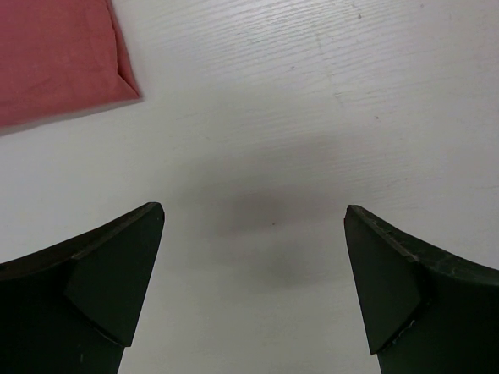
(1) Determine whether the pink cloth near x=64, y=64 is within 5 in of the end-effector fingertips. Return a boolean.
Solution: False
